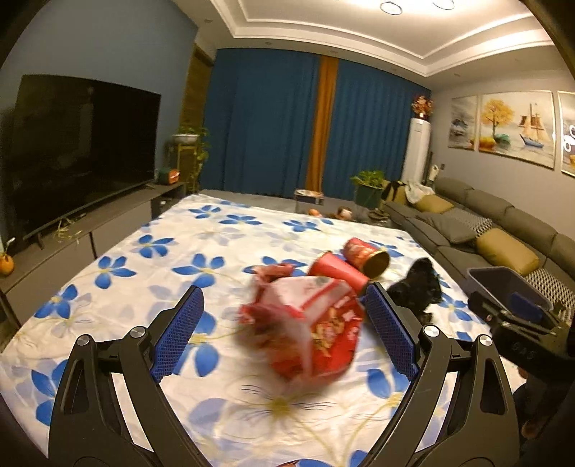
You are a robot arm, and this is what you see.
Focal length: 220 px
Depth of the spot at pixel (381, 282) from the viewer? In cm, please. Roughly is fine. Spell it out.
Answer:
Thirty-nine centimetres
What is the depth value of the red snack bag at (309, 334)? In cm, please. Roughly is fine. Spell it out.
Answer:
Fifteen centimetres
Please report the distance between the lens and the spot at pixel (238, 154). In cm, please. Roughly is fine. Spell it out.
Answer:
Three hundred twenty-three centimetres
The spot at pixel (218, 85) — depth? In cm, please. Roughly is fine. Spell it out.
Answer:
Two hundred eighty centimetres
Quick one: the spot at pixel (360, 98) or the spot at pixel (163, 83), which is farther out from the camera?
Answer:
The spot at pixel (360, 98)
